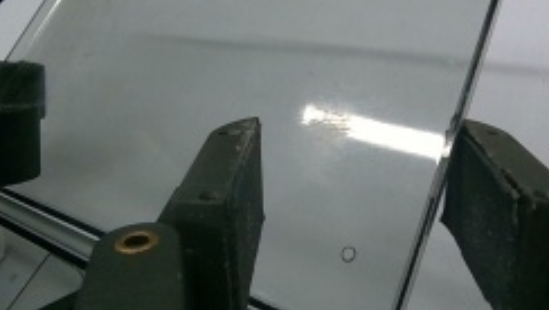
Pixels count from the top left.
1. For this image, is the camera closer to the surface at (442, 286) or not, when compared with the surface at (529, 234)? Yes or no?
No
2. Estimate the distance between the camera and the surface at (471, 297). A rough figure will do.
12 centimeters
3. Can you tell how far the surface at (527, 7) is from the camera? A rough figure will do.
17 centimeters
4. What is the Euclidean distance between the surface at (471, 297) and the surface at (527, 7)? A rough figure will do.
11 centimeters
5. How far away does the surface at (46, 279) sit from the point where this was shot? A rough figure will do.
20 centimeters
6. Guess how far the surface at (543, 28) is from the lens. A rough figure will do.
16 centimeters
7. Find the depth of the surface at (543, 32). A rough figure will do.
16 centimeters
